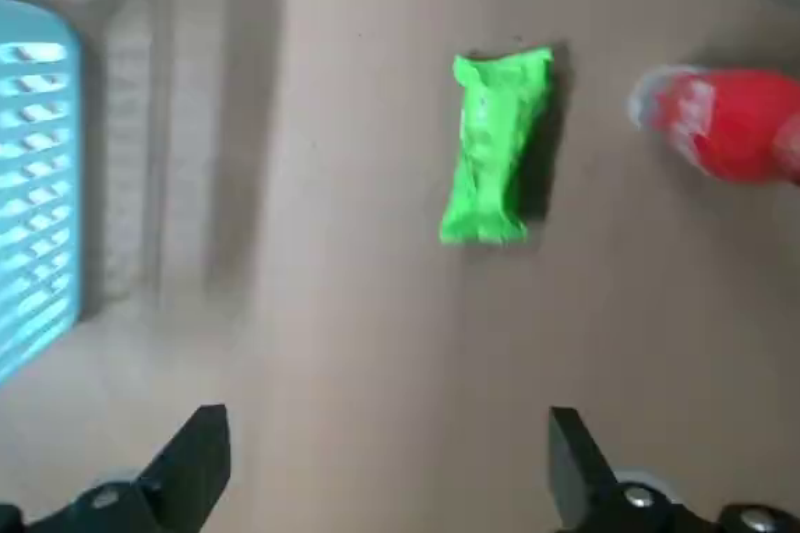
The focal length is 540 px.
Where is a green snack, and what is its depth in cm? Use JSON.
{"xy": [496, 147], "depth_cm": 32.4}
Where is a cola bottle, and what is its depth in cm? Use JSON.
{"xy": [756, 144], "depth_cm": 22.1}
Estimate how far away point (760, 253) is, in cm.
34.7
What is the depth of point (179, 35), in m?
0.344
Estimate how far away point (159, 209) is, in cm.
38.3
